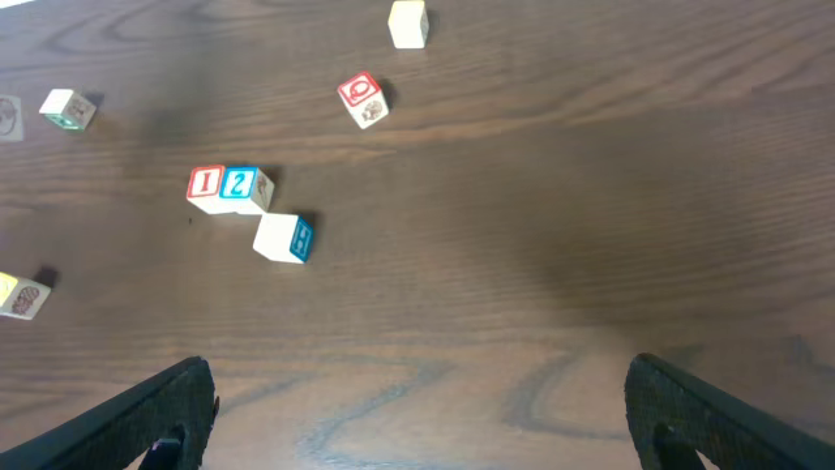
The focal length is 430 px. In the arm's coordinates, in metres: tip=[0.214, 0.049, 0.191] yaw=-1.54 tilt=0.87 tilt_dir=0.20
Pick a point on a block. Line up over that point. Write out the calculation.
Block: at (285, 233)
Spot straight below the gripper: (476, 412)
Gap right in the picture ≈ -0.134 m
Gap up in the picture ≈ 0.124 m
Picture right, in the arm's axes = (cos(yaw), sin(yaw)) = (cos(-1.54), sin(-1.54)) = (0.031, -1.000)
Picture up, in the arm's axes = (-sin(yaw), cos(yaw)) = (1.000, 0.031)
Move = gap right × picture right + gap up × picture up = -0.134 × (0.031, -1.000) + 0.124 × (1.000, 0.031) = (0.120, 0.138) m
Target = tip + move = (0.214, 0.049) + (0.120, 0.138) = (0.334, 0.187) m
Distance to move = √(0.120² + 0.138²) = 0.183 m
Lined up to begin with (within 0.02 m)? 0.183 ≥ 0.02, so no
